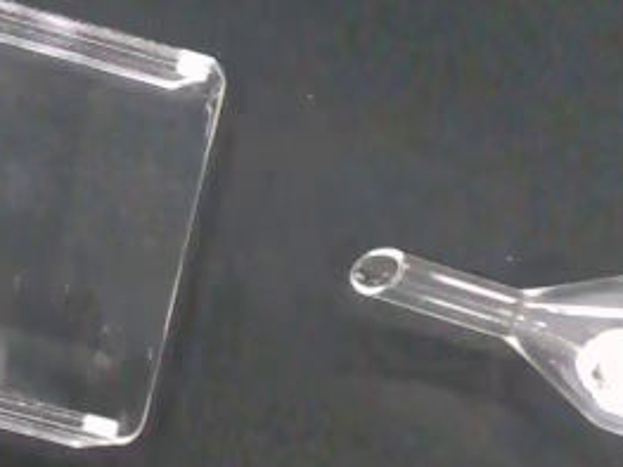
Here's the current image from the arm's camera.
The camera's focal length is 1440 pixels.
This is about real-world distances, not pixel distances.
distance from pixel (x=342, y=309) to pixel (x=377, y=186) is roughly 0.033 m
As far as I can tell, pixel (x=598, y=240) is 0.345 m from the camera.
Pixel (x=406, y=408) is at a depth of 0.315 m.
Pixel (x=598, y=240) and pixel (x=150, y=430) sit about 0.117 m from each other.
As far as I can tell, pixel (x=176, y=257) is 0.316 m from the camera.
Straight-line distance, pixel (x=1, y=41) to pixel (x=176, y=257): 0.065 m.
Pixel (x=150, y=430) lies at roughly 0.298 m from the camera.
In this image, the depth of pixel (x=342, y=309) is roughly 0.321 m.
